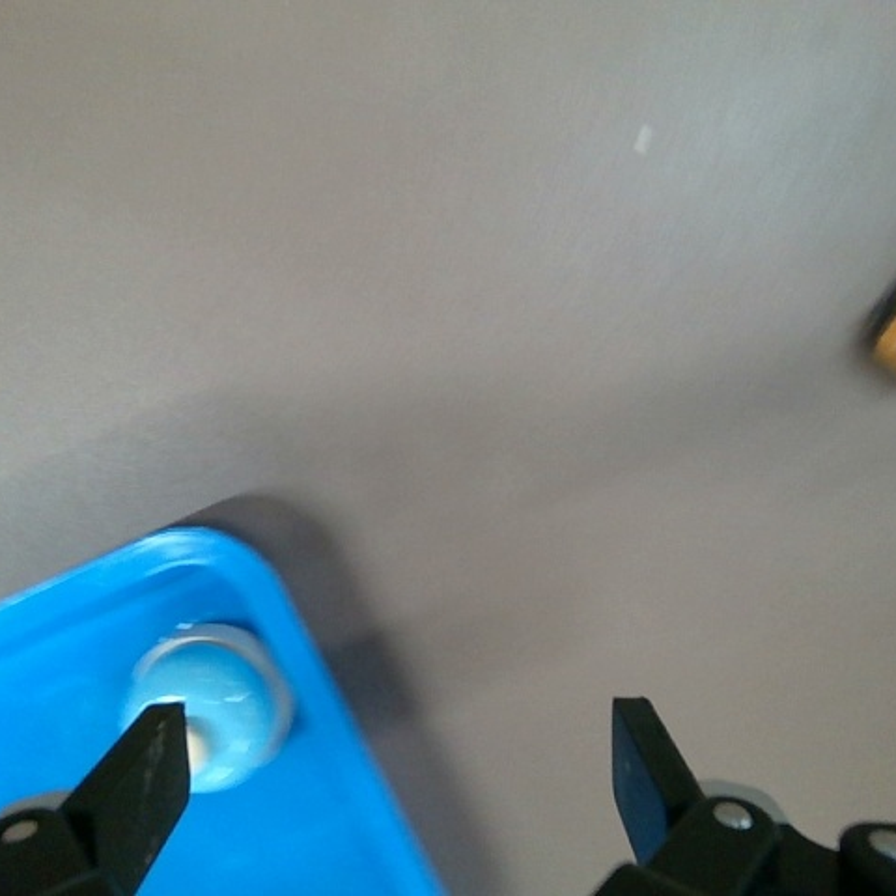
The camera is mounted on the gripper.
Need to know: does aligning with the tray at (14,693) require a leftward move of the jaws? (Y/N)
Y

How far should the end effector advance along its axis to be level with the bell at (210,700)?
Roughly 3.9 in ahead of the tips.

How much farther forward along the gripper's pointing direction is the tray at (14,693) than the fingertips?
5.4 in or so.

Sideways distance, fingertips to the bell at (210,700)?
Estimate: 3.0 in left.

